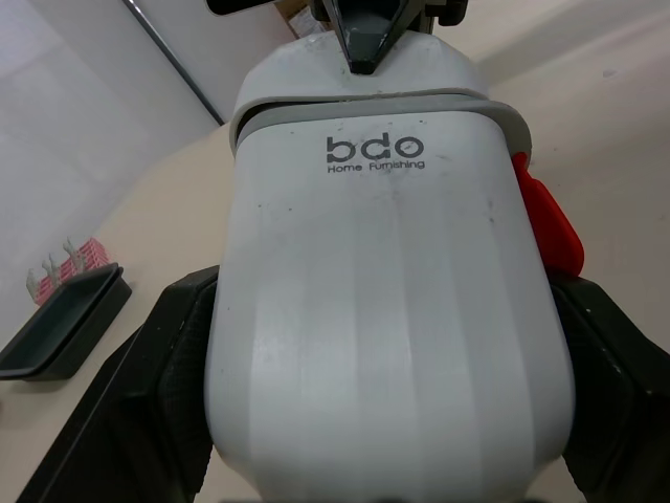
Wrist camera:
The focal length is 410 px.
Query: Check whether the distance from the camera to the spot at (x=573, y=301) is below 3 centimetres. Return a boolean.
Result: False
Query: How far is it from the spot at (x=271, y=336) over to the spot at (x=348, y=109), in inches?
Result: 1.9 inches.
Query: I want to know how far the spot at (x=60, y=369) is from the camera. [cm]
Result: 34.5 centimetres.
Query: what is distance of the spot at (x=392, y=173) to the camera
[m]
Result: 0.077 metres.
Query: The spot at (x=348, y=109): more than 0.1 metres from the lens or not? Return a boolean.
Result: False
